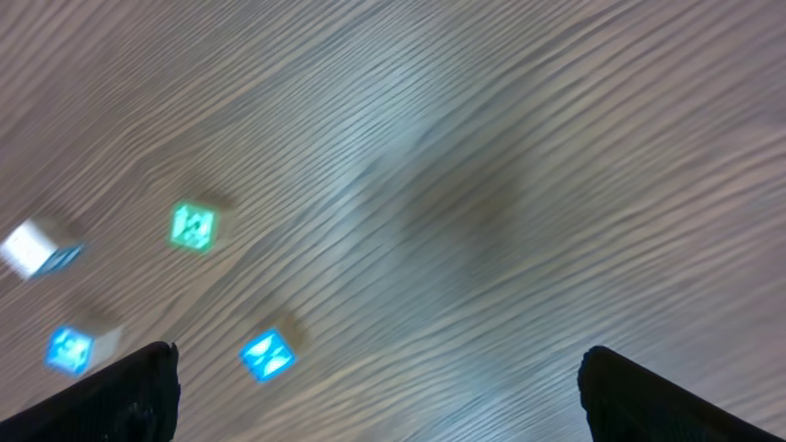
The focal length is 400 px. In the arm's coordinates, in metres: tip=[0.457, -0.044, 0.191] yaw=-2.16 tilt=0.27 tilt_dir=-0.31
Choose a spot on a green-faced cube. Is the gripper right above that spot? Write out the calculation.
Green-faced cube: pixel (200, 216)
Spot straight below the gripper: (411, 222)
Offset right in the image ≈ -0.141 m
Offset up in the image ≈ 0.006 m
Image right, in the arm's axes = (cos(yaw), sin(yaw)) = (cos(-2.16), sin(-2.16)) = (-0.556, -0.831)
Image up, in the arm's axes = (-sin(yaw), cos(yaw)) = (0.831, -0.556)
Move = offset right × image right + offset up × image up = -0.141 × (-0.556, -0.831) + 0.006 × (0.831, -0.556) = (0.083, 0.114) m
Target = tip + move = (0.457, -0.044) + (0.083, 0.114) = (0.540, 0.070) m
Distance to move = √(0.083² + 0.114²) = 0.141 m
Lined up (within 0.02 m)? 0.141 ≥ 0.02, so no
